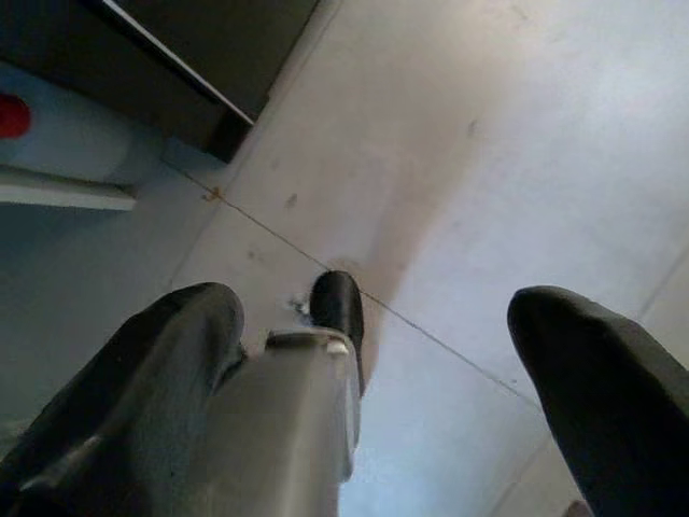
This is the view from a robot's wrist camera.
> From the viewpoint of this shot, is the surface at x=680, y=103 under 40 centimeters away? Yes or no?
No.
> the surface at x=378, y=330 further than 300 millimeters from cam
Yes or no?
Yes.
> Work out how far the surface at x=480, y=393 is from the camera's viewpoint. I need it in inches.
~23.9 inches.
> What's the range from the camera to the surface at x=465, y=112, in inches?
~23.0 inches.
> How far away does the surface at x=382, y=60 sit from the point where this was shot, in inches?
~23.1 inches.
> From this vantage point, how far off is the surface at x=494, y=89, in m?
~0.577 meters.
